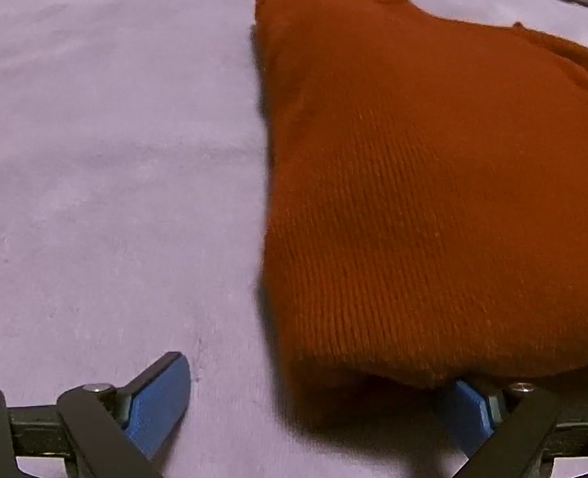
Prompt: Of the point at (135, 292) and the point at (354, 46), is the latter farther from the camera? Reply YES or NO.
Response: YES

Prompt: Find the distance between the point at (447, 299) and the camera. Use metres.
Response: Looks like 0.128 m.

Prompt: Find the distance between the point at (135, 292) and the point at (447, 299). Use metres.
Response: Best guess: 0.105 m.

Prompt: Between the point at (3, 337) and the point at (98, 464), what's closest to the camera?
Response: The point at (98, 464) is closest.

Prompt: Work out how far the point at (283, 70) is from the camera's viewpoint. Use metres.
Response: Close to 0.221 m.

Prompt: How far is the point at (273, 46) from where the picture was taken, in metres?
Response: It's 0.237 m away.

